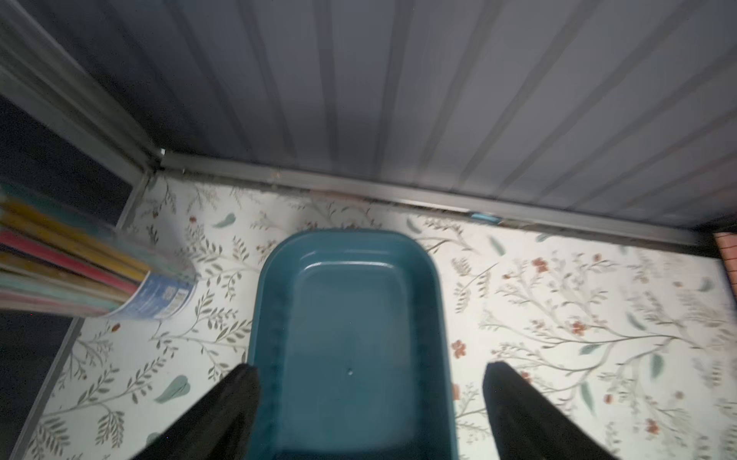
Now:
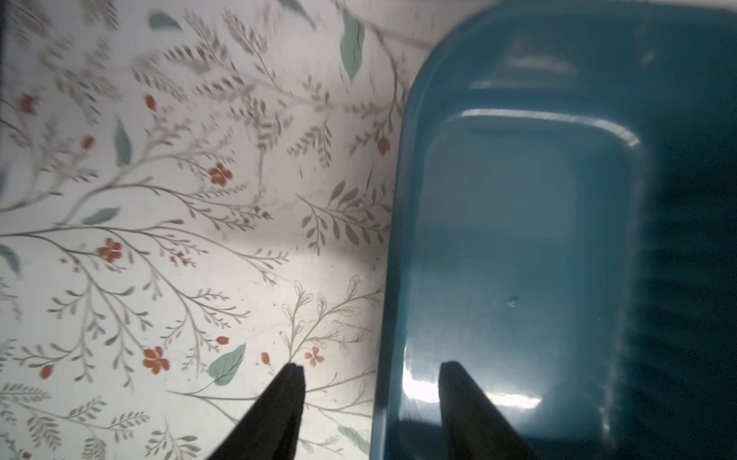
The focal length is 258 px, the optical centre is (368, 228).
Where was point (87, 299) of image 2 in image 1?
out of view
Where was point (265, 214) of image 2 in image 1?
out of view
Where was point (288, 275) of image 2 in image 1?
out of view
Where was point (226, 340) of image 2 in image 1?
out of view
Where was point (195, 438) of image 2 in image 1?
out of view
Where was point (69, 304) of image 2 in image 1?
out of view
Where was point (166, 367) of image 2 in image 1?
out of view
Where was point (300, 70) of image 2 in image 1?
out of view
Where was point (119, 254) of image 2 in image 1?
out of view
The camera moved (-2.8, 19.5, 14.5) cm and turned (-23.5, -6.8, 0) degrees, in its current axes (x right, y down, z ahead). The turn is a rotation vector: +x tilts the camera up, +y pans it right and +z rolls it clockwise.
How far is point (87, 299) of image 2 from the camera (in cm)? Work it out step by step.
Same point in image 1: out of view, so can't triangulate
Depth by eye ~ 17.7 cm
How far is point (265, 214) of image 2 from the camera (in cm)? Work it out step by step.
Same point in image 1: out of view, so can't triangulate
Depth by eye ~ 16.8 cm
